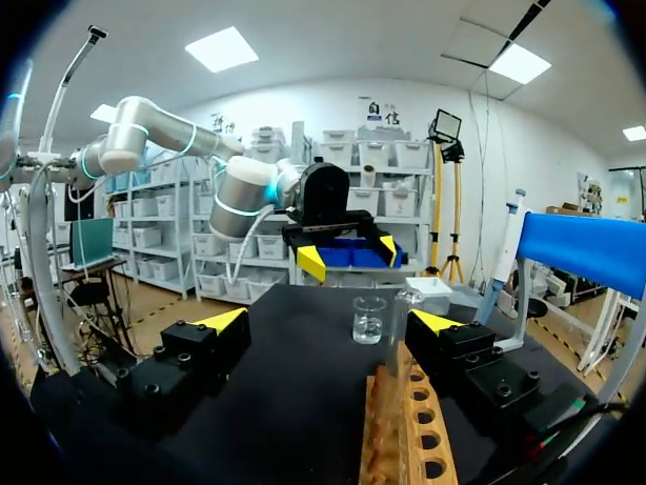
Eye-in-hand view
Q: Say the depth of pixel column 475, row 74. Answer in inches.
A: Somewhere near 58.2 inches.
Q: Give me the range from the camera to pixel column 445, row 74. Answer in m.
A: 1.673 meters or so.
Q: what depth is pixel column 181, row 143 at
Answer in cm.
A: It's 50.5 centimeters away.
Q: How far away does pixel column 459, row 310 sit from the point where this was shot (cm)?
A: 49.0 centimeters or so.
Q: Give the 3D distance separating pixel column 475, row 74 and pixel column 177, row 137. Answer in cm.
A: About 280.5 centimeters.
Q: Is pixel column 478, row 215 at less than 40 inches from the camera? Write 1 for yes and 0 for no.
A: 0
